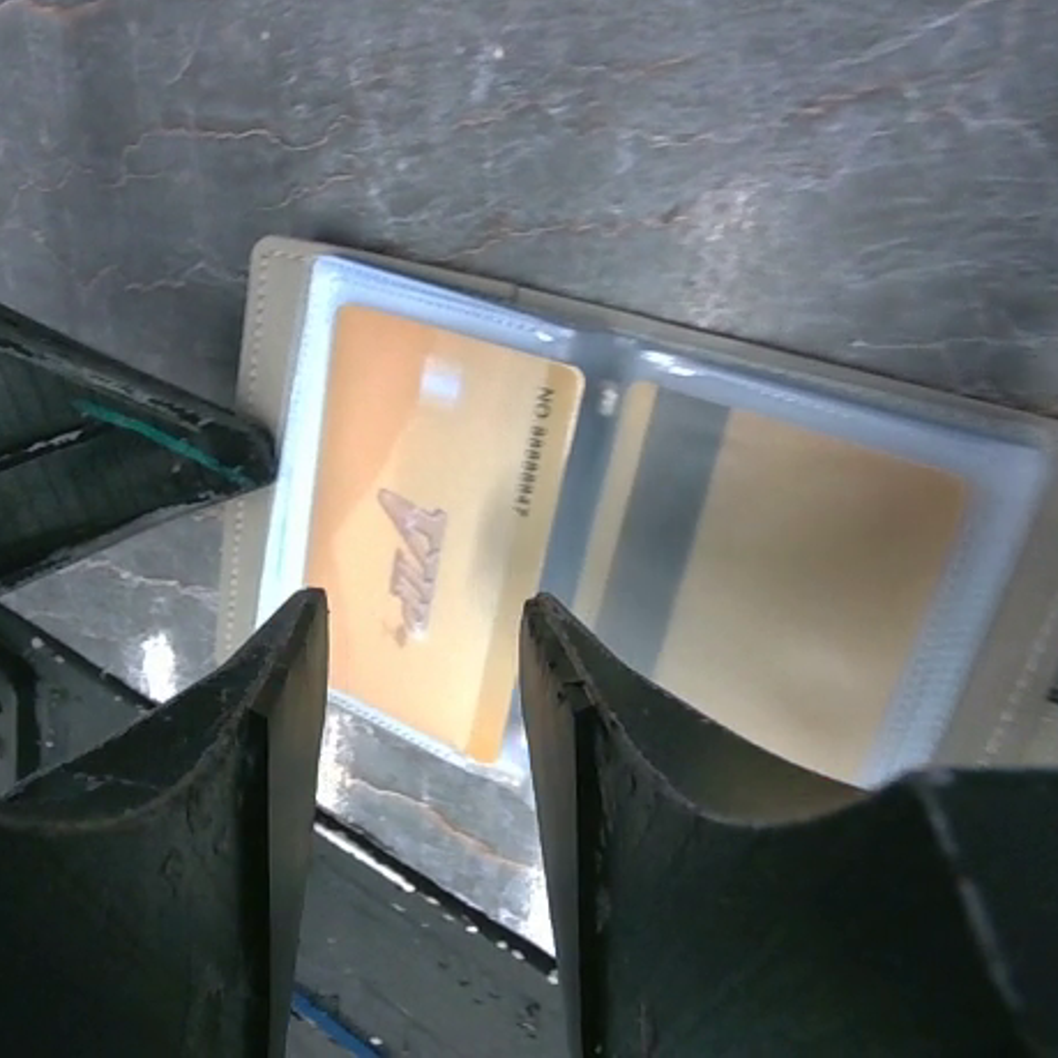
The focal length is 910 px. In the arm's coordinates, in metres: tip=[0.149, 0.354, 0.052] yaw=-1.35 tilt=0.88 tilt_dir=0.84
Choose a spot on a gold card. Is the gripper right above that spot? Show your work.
Gold card: pixel (446, 436)
Going straight down, the gripper lands at: (513, 570)
Error right in the picture ≈ -0.014 m
Error up in the picture ≈ 0.026 m
Picture right, in the arm's axes = (cos(yaw), sin(yaw)) = (cos(-1.35), sin(-1.35)) = (0.219, -0.976)
Picture up, in the arm's axes = (-sin(yaw), cos(yaw)) = (0.976, 0.219)
Move = error right × picture right + error up × picture up = -0.014 × (0.219, -0.976) + 0.026 × (0.976, 0.219) = (0.022, 0.019) m
New position = tip + move = (0.149, 0.354) + (0.022, 0.019) = (0.171, 0.373) m
Length of the move = √(0.022² + 0.019²) = 0.029 m
Lined up (within 0.02 m)? 0.029 ≥ 0.02, so no
